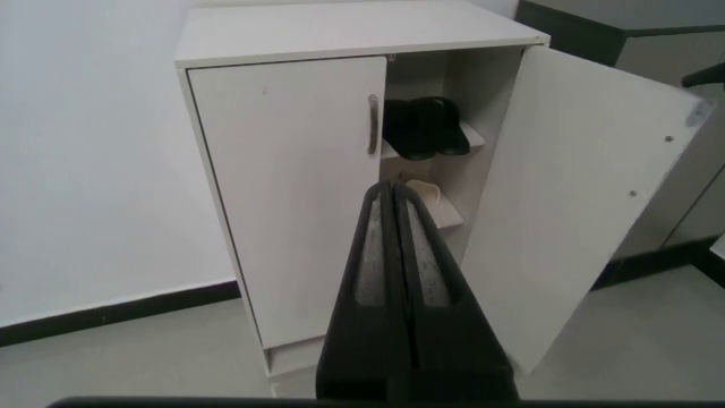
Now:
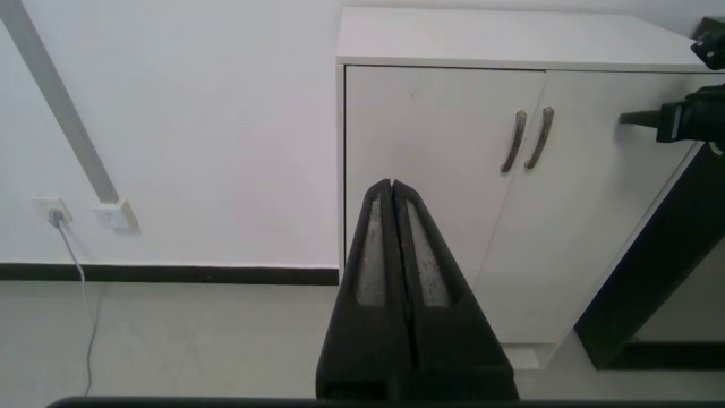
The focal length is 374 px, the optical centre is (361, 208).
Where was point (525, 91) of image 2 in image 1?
[371, 76]
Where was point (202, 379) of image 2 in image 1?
out of view
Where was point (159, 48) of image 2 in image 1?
out of view
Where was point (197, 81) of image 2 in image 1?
[38, 103]
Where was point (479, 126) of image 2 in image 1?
[338, 114]
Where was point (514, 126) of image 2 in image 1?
[369, 110]
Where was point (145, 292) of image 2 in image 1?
[26, 353]
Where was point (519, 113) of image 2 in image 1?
[370, 97]
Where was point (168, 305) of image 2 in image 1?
[58, 360]
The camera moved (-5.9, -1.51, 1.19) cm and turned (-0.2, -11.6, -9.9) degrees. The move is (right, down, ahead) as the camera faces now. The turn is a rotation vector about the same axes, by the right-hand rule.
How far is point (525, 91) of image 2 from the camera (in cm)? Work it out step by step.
In image 1: (371, 76)
Lens distortion: small
Corrected for the turn = (371, 76) rotated by (0.2, 11.6, 9.9) degrees = (472, 81)
Parallax in x = 472 − 525 = -53 px
Pixels from centre = 472 − 361 = 111 px
Depth = (focal length × move right − pixels from centre × move ahead) / parallax = (374 × (-5.9) − 111 × 1.19) / (-53) = (-2206.6 − 132.09) / (-53) = -2338.69 / (-53) = 44.1 cm
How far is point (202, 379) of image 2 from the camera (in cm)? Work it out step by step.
In image 1: out of view, so can't triangulate
Estimated depth ≈ 87.2 cm
